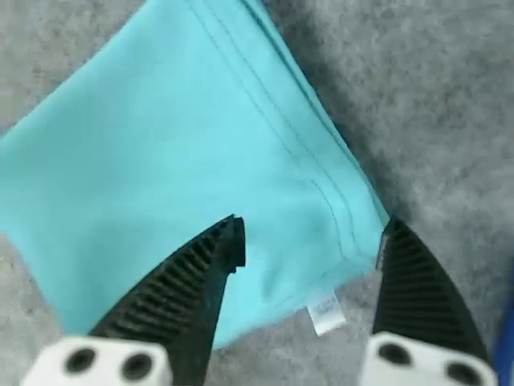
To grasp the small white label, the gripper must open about 1.7 centimeters.
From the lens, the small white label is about 18.0 centimeters away.
